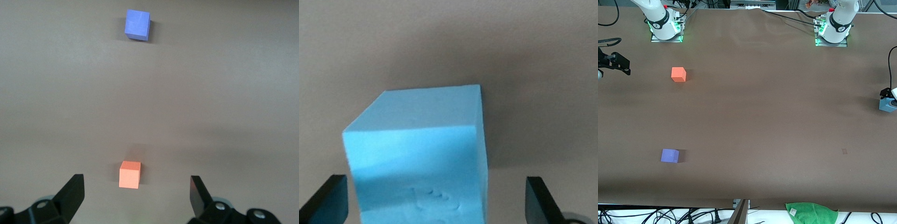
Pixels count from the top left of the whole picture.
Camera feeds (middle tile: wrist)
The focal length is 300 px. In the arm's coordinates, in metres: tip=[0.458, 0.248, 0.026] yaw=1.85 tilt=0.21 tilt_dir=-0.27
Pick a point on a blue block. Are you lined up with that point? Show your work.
Blue block: pixel (419, 166)
Spot straight below the gripper: (437, 182)
Offset right in the picture ≈ -0.003 m
Offset up in the picture ≈ 0.027 m
Picture right, in the arm's axes = (cos(yaw), sin(yaw)) = (cos(1.85), sin(1.85)) = (-0.276, 0.961)
Picture up, in the arm's axes = (-sin(yaw), cos(yaw)) = (-0.961, -0.276)
Move = offset right × picture right + offset up × picture up = -0.003 × (-0.276, 0.961) + 0.027 × (-0.961, -0.276) = (-0.025, -0.010) m
Goal = tip + move = (0.458, 0.248) + (-0.025, -0.010) = (0.433, 0.238) m
Distance to move = √((-0.025)² + (-0.010)²) = 0.027 m
Lined up (within 0.02 m)? 0.027 ≥ 0.02, so no
